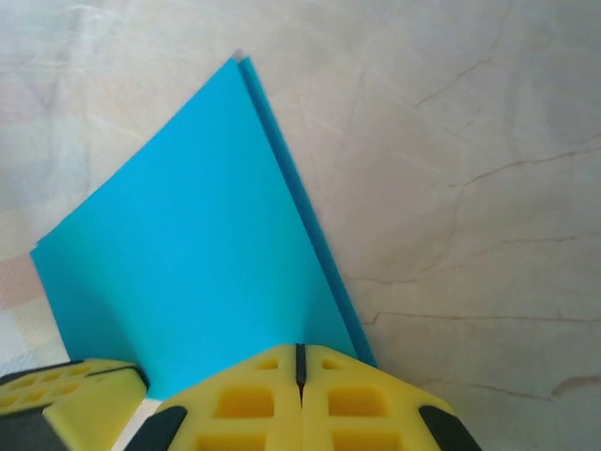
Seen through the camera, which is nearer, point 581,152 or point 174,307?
point 581,152

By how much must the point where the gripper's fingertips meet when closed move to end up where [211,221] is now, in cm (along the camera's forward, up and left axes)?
(1.6, 3.7, 2.6)

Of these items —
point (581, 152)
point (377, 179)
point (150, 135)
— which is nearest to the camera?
point (581, 152)

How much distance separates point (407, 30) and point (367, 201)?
0.031 meters

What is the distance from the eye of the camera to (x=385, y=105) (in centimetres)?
6.7

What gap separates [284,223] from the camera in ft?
0.298

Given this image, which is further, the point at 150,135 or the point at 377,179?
the point at 150,135

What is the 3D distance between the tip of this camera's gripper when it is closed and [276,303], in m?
0.018

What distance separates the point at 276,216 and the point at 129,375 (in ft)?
0.425

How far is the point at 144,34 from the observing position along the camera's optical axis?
0.329ft

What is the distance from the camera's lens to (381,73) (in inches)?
2.59

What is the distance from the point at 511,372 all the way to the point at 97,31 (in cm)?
14.2

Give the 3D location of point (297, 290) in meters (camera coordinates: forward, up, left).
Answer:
(0.095, -0.016, 0.000)

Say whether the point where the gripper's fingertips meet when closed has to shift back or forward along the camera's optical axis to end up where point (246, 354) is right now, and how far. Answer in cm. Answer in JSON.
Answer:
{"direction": "forward", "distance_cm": 2.5}

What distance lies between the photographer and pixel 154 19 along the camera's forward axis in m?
0.096

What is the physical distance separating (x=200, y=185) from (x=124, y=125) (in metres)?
0.039

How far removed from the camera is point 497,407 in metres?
0.073

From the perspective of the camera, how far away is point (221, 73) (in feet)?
0.288

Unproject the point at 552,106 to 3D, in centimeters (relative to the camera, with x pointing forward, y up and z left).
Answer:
(5.3, 1.7, -3.7)

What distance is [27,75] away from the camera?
0.152 metres

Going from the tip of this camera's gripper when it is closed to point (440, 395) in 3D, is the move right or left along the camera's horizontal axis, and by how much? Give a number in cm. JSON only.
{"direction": "right", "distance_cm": 3.0}

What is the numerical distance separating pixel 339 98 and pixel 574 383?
0.066 metres

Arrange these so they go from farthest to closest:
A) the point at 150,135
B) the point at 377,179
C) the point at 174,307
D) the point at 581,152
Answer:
the point at 174,307 > the point at 150,135 > the point at 377,179 > the point at 581,152

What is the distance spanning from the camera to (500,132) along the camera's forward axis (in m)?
0.058

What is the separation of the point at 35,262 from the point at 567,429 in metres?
0.267

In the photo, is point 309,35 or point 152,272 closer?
point 309,35

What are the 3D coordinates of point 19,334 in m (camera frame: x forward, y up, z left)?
(0.331, -0.098, 0.251)
